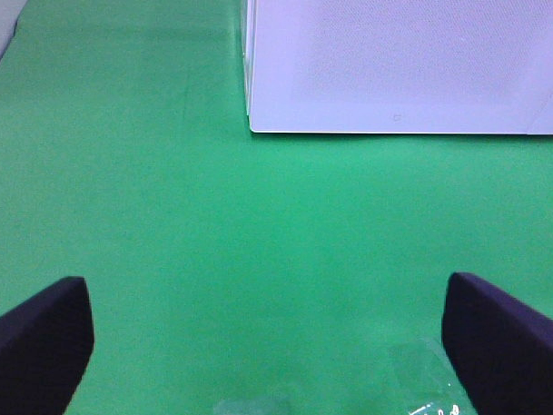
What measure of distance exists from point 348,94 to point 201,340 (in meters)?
0.293

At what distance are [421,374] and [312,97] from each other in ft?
0.946

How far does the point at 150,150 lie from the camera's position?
516 millimetres

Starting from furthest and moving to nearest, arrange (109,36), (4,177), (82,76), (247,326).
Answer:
(109,36) → (82,76) → (4,177) → (247,326)

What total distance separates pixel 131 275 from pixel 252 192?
14.9 centimetres

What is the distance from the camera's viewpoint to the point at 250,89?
1.623 ft

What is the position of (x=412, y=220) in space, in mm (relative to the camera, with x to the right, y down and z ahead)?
(141, 13, 467)

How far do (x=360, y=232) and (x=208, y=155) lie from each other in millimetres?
194

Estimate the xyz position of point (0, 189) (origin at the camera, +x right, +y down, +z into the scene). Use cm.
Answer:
(-29.0, -1.9, 47.0)

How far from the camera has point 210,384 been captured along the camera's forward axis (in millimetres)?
356

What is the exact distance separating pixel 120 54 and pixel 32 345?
0.620 meters

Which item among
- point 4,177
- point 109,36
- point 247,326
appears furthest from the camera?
point 109,36

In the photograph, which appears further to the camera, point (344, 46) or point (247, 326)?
point (344, 46)

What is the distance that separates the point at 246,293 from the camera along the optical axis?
40.6 cm

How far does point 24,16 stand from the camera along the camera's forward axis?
69.0 cm

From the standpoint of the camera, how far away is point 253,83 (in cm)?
46.5

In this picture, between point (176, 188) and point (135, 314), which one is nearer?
point (135, 314)

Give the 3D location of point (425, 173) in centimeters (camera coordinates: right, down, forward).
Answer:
(16.8, -3.8, 51.0)

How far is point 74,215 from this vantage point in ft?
1.487

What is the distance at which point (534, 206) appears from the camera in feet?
1.594

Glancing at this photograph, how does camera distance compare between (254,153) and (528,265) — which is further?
(254,153)

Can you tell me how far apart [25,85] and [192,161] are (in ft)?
0.868

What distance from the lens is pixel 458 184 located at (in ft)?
1.643
